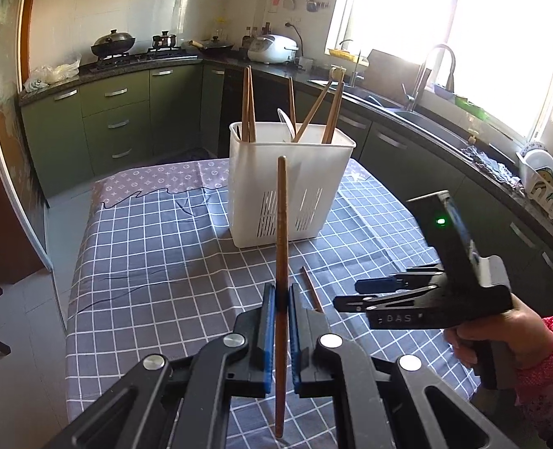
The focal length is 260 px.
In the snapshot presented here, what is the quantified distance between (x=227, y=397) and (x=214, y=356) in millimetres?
15

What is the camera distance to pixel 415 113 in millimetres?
1067

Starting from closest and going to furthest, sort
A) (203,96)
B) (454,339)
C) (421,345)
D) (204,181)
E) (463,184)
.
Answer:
(454,339) < (421,345) < (204,181) < (463,184) < (203,96)

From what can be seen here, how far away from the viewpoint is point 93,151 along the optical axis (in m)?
1.305

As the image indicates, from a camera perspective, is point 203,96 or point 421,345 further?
point 203,96

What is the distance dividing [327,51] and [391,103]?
64.7 centimetres

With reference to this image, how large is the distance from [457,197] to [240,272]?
2.640 feet

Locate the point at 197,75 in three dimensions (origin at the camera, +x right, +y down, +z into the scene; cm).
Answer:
(-55.4, -104.8, 151.1)

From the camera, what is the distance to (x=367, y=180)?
564 mm

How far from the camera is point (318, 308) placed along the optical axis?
29.2 cm

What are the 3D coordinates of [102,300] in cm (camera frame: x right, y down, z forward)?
(-21.0, 9.1, 24.5)

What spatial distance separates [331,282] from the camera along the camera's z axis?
0.328 meters

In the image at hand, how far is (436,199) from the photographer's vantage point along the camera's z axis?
16.3 centimetres

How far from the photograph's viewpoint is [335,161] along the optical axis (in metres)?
0.289

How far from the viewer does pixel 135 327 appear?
23.4 cm

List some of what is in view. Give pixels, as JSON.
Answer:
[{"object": "white holder", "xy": [290, 190]}, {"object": "chopstick", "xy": [281, 248]}]

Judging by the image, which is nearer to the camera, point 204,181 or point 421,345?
point 421,345

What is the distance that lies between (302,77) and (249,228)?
1130mm
